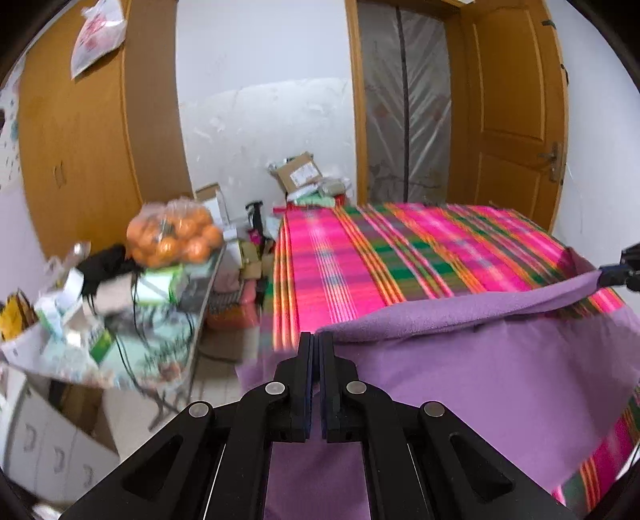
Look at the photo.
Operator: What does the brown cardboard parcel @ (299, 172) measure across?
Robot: 19.4 cm
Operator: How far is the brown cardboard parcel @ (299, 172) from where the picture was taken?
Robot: 115.7 cm
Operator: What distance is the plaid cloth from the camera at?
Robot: 39.6 cm
